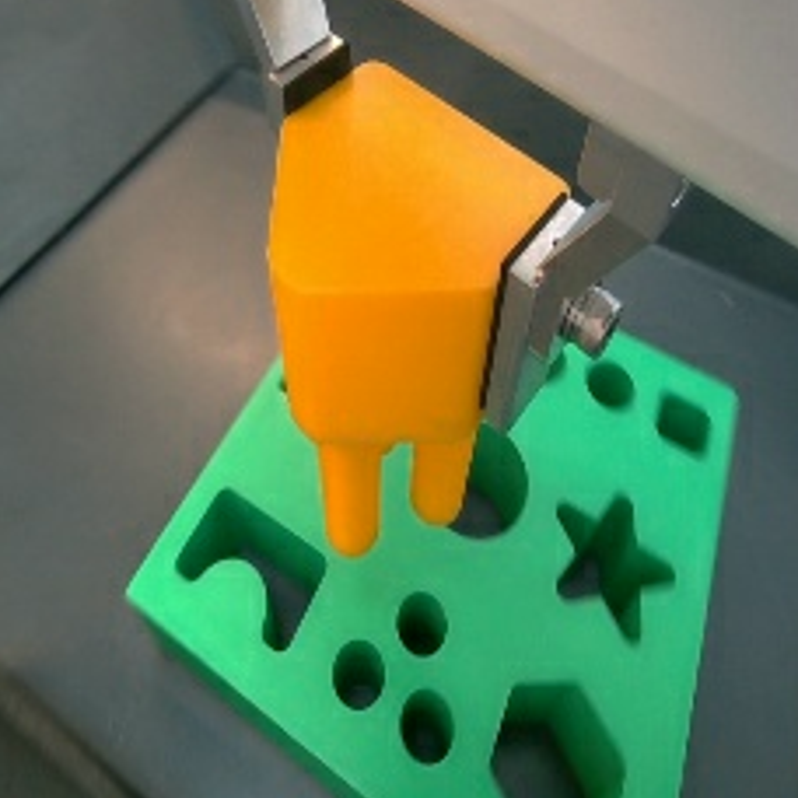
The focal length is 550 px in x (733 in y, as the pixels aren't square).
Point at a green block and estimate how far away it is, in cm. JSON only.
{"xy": [407, 677], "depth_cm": 22.9}
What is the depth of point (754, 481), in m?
0.334
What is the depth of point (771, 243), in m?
0.391
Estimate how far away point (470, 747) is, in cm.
21.7
